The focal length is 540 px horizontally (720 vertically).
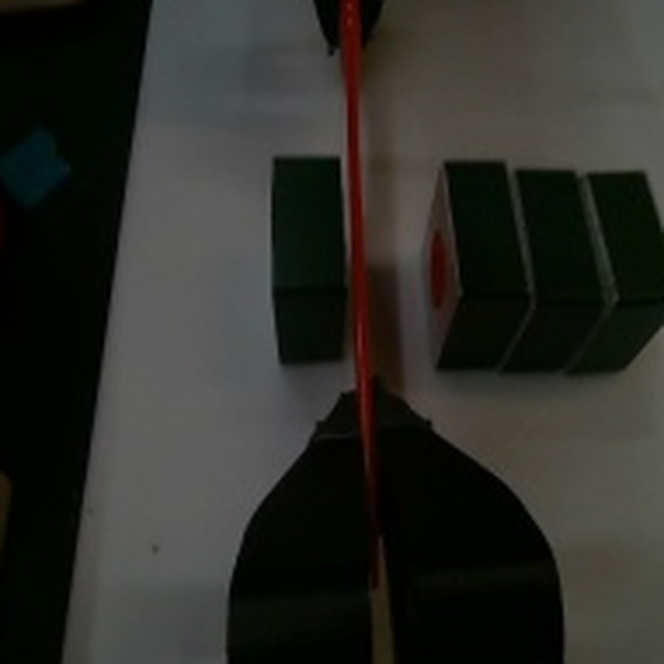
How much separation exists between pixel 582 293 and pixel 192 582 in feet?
0.424

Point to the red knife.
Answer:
[352,102]

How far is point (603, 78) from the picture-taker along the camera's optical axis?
0.232 meters

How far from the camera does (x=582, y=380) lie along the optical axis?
181 millimetres

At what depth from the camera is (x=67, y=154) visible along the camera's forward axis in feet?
0.710

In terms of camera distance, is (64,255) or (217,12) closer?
(64,255)

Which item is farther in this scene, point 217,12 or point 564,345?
point 217,12

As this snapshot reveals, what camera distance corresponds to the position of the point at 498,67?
0.234m

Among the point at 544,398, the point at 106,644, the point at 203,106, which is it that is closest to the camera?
the point at 106,644

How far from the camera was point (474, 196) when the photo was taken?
16.1cm

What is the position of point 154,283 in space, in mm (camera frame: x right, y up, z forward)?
(-64, 13, 195)

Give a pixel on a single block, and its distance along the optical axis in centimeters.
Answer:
[307, 252], 15.4 centimeters

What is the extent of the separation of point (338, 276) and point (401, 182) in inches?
2.89

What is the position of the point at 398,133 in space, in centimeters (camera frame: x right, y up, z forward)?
(2.7, 6.1, 22.0)

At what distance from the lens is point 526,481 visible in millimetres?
169

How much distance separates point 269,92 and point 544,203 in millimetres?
123

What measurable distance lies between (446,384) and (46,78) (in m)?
0.193

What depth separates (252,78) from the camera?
0.231 metres

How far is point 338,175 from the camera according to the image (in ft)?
0.535
